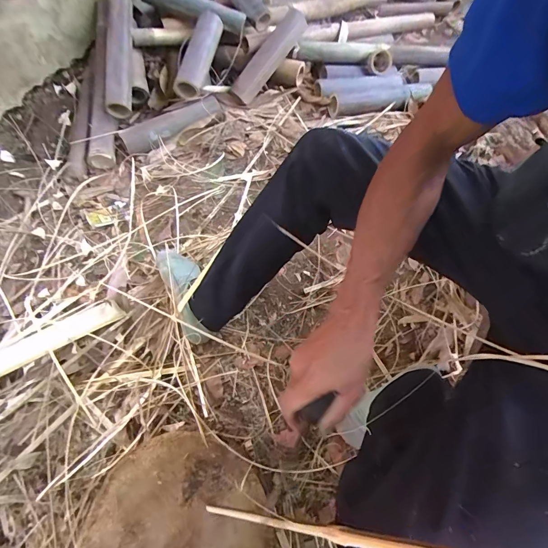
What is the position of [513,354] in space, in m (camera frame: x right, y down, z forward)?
(0.243, 0.082, 0.349)

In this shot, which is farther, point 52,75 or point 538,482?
point 52,75

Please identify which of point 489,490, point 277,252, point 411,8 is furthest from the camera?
point 411,8

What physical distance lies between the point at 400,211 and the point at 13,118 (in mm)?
1104

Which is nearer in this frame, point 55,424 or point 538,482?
point 538,482

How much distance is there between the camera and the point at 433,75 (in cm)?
123.1

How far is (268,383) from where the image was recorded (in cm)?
73.8

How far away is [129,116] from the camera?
1.04 m

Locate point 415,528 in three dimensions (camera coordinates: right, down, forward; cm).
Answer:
(10.7, 19.4, 26.1)

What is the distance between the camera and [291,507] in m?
0.63

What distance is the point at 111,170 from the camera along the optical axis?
992 mm

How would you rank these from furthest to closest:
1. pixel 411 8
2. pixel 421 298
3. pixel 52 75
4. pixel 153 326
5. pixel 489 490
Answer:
1. pixel 411 8
2. pixel 52 75
3. pixel 421 298
4. pixel 153 326
5. pixel 489 490

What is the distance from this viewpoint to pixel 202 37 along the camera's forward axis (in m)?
1.16

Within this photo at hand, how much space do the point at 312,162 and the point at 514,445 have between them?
1.451 feet

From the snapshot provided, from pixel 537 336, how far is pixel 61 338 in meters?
0.80

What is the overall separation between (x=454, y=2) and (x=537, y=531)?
6.597 ft

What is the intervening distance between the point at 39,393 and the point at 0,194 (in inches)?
21.71

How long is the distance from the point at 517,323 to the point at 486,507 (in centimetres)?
23.2

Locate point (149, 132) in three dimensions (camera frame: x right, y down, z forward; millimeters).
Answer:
(-363, -411, 1001)

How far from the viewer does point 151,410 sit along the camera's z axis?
68.5 cm

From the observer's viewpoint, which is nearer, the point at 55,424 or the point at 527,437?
the point at 527,437

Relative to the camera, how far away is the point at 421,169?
37.6cm

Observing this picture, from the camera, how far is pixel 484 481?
275mm
